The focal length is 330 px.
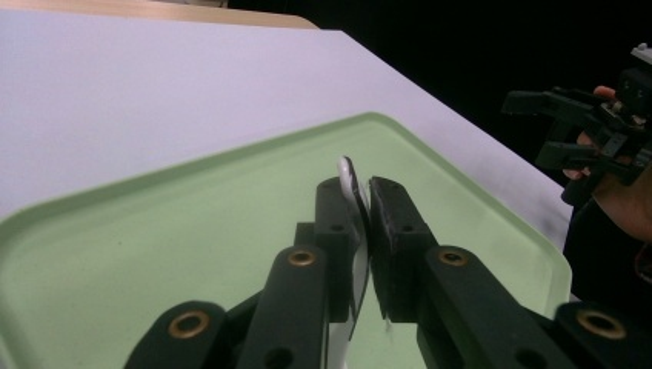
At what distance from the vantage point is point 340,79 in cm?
46.8

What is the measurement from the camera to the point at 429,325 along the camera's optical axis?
70 mm

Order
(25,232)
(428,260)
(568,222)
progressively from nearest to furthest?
1. (428,260)
2. (25,232)
3. (568,222)

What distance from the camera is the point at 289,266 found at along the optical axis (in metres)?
0.07

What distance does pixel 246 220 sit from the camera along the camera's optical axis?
225mm

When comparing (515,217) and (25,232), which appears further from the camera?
(515,217)

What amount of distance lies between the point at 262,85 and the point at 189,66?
7.5 cm

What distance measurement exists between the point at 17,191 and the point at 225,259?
0.384ft

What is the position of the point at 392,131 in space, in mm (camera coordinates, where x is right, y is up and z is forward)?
(81, 65, 407)

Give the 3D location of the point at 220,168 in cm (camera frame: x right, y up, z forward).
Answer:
(-7.8, 1.2, 24.7)

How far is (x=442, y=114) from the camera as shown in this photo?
0.53 m

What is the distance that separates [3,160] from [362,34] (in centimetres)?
126.3

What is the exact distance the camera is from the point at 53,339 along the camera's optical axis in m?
0.14

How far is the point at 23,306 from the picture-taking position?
0.473ft

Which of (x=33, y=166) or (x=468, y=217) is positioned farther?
(x=468, y=217)

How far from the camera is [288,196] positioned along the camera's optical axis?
0.26 m

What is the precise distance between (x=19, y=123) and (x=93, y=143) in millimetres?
42

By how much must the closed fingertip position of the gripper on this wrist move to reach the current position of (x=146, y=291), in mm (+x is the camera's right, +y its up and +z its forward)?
(-101, -47, 55)

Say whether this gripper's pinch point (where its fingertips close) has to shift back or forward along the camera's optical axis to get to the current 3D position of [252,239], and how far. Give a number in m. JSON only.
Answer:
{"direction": "forward", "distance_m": 0.103}

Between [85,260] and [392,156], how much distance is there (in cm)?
28.8

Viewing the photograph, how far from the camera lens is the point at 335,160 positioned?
31.7 centimetres

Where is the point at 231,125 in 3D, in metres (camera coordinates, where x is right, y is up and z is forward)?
(-0.084, 0.053, 0.296)

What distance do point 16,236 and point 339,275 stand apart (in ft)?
0.56

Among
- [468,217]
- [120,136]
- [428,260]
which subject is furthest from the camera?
[468,217]

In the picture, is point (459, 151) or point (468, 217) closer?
point (468, 217)

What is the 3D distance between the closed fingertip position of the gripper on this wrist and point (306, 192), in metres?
0.16

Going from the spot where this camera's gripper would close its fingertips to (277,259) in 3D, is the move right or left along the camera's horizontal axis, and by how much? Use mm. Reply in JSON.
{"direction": "left", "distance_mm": 20}
